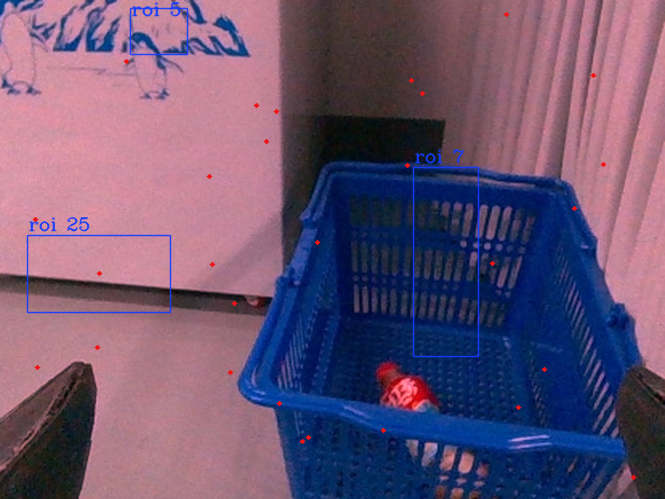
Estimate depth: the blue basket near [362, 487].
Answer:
59.5 cm
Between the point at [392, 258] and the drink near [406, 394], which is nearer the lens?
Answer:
The drink near [406, 394]
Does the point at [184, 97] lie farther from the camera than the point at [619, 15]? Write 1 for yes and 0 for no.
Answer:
1
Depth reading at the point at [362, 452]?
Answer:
56.5 cm
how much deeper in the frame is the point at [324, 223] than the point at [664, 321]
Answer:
21.8 cm
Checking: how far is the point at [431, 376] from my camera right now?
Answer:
83.8 cm
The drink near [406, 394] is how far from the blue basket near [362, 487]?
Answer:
16.5 cm
